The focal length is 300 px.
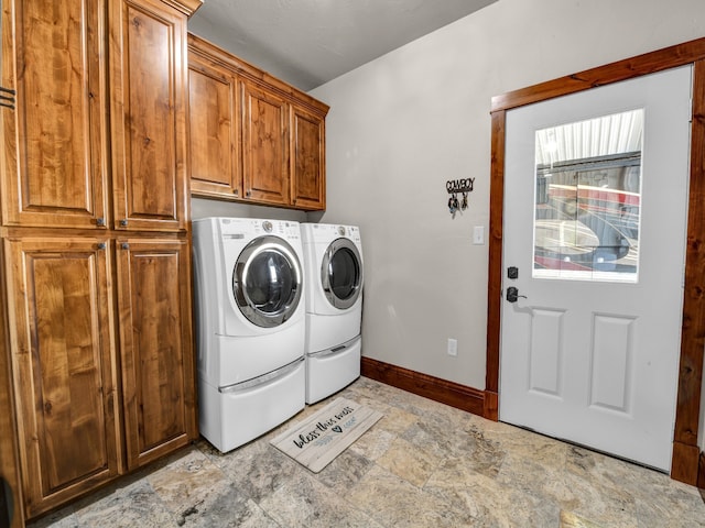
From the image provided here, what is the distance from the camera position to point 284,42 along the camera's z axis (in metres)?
2.24

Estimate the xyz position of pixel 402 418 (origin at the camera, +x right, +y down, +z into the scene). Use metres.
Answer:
(0.34, 1.04, 2.03)

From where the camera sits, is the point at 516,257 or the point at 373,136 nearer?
the point at 516,257

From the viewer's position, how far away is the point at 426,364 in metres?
2.30

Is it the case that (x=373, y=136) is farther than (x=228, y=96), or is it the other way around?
(x=373, y=136)

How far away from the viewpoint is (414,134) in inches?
90.0

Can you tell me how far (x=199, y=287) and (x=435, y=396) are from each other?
5.89ft

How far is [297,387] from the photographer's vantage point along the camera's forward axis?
2.05 meters

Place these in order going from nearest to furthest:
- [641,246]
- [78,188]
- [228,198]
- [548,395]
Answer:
[78,188] → [641,246] → [548,395] → [228,198]

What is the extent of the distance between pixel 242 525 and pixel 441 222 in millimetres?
2002

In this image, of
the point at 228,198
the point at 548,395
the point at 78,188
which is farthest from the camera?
the point at 228,198

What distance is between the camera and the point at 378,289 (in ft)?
8.47

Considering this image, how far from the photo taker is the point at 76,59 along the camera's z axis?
1.26 m

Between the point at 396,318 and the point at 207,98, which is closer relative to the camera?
the point at 207,98

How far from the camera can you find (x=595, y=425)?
1.69 m

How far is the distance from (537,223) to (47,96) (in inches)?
96.3

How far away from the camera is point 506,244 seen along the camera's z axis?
1927 millimetres

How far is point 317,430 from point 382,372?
0.82m

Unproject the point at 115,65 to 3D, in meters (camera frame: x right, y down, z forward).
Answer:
(-1.07, -0.90, 1.37)

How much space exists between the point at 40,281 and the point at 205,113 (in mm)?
1359

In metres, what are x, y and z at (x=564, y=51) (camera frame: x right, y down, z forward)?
(1.19, -1.20, 1.70)

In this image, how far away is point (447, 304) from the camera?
2.19 metres

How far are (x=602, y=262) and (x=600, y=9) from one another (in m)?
1.33
